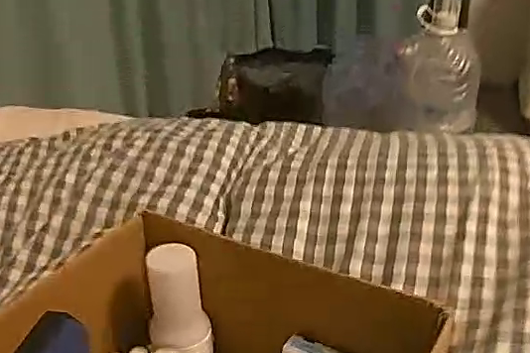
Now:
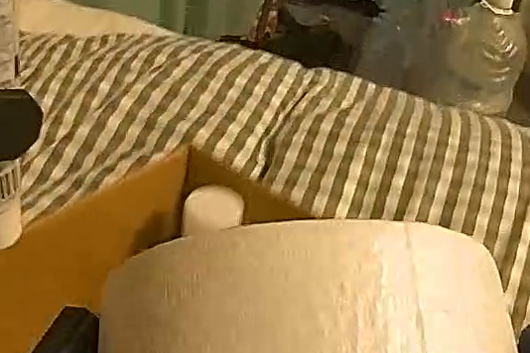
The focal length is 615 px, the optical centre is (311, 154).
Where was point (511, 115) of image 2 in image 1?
[476, 129]
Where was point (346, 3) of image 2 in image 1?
[301, 56]
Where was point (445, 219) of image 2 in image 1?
[392, 234]
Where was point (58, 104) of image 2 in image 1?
[32, 201]
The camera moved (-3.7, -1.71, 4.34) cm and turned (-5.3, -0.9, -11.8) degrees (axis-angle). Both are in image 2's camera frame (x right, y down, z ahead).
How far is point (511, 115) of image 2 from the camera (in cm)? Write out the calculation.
Match in image 1: (476, 129)
Lens distortion: too large to triangulate
Estimated depth ~ 199.1 cm
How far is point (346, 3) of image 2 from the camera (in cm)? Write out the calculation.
Match in image 1: (301, 56)
Lens distortion: small
Corrected for the turn = (301, 56) rotated by (5.3, 0.9, 11.8) degrees = (337, -2)
Parallax in x = 337 - 346 = -9 px, too small to triangulate
Estimated depth ~ 240.1 cm
